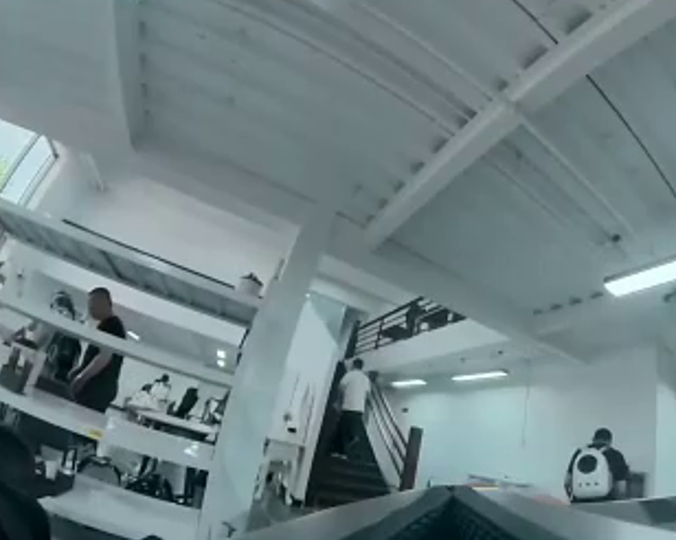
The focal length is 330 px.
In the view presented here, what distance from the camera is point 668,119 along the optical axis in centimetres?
102.6

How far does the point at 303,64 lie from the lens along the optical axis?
65.70 inches

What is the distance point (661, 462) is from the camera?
1931 millimetres

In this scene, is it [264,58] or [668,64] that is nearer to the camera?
[668,64]

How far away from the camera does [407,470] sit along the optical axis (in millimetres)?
3887

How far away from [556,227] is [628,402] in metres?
2.445

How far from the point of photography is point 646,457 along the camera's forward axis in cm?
201.9

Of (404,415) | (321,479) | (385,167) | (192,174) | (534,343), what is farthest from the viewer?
(404,415)

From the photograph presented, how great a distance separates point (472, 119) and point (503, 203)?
0.656 m

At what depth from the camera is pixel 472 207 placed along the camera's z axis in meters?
2.120

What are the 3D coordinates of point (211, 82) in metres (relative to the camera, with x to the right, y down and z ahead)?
(-0.781, -1.100, 1.923)

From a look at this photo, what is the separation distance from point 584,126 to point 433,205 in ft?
3.657

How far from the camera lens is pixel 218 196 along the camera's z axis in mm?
2514

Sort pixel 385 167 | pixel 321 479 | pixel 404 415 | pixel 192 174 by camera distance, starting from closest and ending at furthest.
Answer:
1. pixel 385 167
2. pixel 192 174
3. pixel 321 479
4. pixel 404 415

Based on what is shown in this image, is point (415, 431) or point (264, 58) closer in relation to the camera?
point (264, 58)

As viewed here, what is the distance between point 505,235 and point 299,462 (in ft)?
11.447

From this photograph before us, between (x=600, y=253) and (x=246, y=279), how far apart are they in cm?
243.2

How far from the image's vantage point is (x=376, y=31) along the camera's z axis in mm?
1390

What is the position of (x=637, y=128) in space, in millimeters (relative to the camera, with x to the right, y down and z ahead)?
(1378, -775, 1151)

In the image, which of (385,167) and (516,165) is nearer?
(516,165)

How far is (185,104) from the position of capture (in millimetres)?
2123

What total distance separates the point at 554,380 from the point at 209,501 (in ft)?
13.176

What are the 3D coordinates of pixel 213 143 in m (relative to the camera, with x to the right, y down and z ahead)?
(-0.894, -0.889, 2.387)
